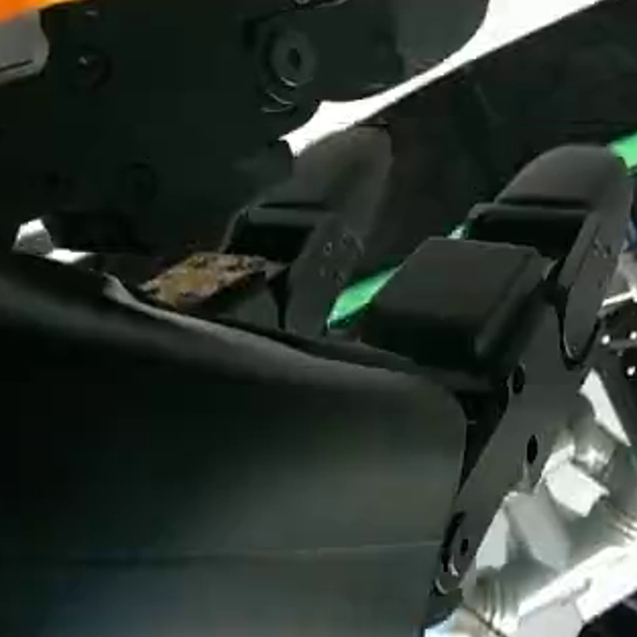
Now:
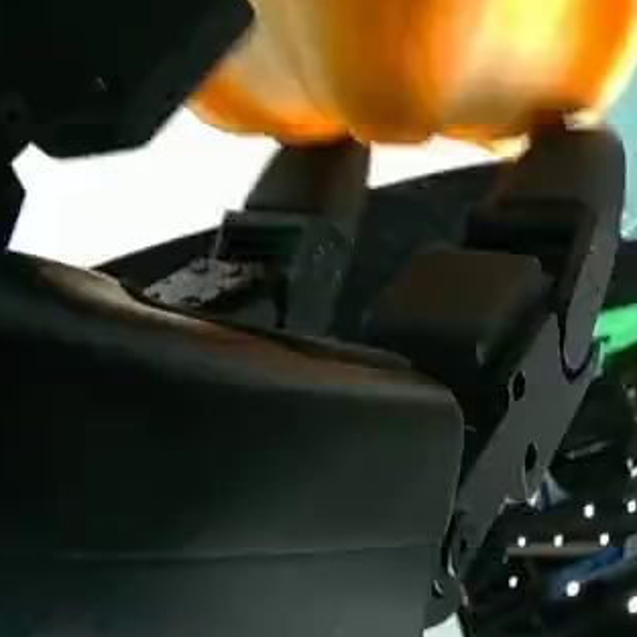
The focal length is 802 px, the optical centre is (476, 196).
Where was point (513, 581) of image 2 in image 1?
[631, 370]
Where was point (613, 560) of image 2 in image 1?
out of view
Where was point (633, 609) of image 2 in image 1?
out of view
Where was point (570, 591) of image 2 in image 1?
out of view
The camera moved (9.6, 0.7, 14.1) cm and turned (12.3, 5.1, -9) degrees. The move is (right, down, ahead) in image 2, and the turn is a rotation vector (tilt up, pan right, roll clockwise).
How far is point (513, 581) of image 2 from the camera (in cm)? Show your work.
In image 1: (631, 370)
Lens distortion: small
Without the rotation = (631, 370) rotated by (-12.3, -5.1, 9) degrees = (522, 577)
Parallax in x = 522 − 513 = 9 px, too small to triangulate
Depth ≈ 432.0 cm
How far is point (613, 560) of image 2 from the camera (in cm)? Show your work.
In image 1: out of view, so can't triangulate
Depth ≈ 422.1 cm
